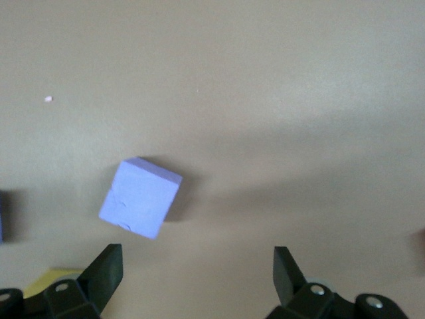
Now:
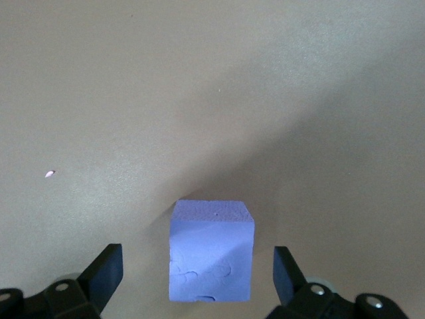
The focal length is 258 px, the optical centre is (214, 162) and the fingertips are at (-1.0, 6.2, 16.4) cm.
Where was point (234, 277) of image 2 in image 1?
[150, 218]
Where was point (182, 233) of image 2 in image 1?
[127, 173]
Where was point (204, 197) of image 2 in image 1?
[156, 162]
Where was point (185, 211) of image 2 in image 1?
[136, 161]
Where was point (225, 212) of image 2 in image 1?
[163, 173]
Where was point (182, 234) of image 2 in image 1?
[127, 174]
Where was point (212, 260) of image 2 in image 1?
[139, 200]
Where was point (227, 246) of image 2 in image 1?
[153, 195]
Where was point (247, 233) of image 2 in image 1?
[171, 191]
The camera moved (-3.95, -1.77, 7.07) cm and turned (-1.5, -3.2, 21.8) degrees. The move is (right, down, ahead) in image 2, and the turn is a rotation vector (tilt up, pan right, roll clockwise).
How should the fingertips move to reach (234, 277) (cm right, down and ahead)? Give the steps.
Match in image 1: (150, 218)
Lens distortion: small
Corrected for the turn = (150, 218) rotated by (1.5, 3.2, -21.8) degrees = (189, 227)
Disparity in y = 227 - 277 = -50 px
Pixels from centre = 227 - 162 = 65 px
Depth = (focal length * move down - pixels from centre * move ahead) / disparity = (258 * (-1.77) - 65 * 7.07) / (-50) = (-456.66 - 459.55) / (-50) = -916.21 / (-50) = 18.3 cm
Right of the camera = (x - centre x) * depth / focal length = (234 - 214) * 18.3 / 258 = 1.4 cm
Down from the camera = (y - centre y) * depth / focal length = (277 - 162) * 18.3 / 258 = 8.2 cm
From the fingertips = (right, down, depth) - fingertips = (1.4, 8.2, 18.3) - (-1.0, 6.2, 16.4) = (2.4, 2.0, 1.9) cm
Between the fingers? no
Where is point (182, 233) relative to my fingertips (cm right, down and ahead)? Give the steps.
Match in image 1: (127, 173)
Lens distortion: small
Corrected for the turn = (127, 173) rotated by (1.5, 3.2, -21.8) degrees = (151, 195)
Disparity in y = 195 - 233 = -38 px
Pixels from centre = 195 - 162 = 33 px
Depth = (focal length * move down - pixels from centre * move ahead) / disparity = (258 * (-1.77) - 33 * 7.07) / (-38) = (-456.66 - 233.31) / (-38) = -689.97 / (-38) = 18.2 cm
Right of the camera = (x - centre x) * depth / focal length = (182 - 214) * 18.2 / 258 = -2.3 cm
Down from the camera = (y - centre y) * depth / focal length = (233 - 162) * 18.2 / 258 = 5.0 cm
From the fingertips = (right, down, depth) - fingertips = (-2.3, 5.0, 18.2) - (-1.0, 6.2, 16.4) = (-1.3, -1.2, 1.8) cm
Between the fingers? no
